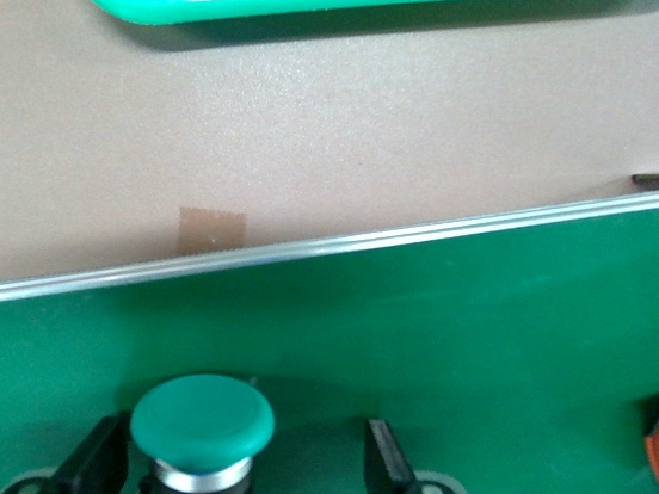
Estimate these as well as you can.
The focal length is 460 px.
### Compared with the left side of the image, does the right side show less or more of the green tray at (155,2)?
less

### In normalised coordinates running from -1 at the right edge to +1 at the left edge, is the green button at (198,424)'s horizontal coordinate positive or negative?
positive

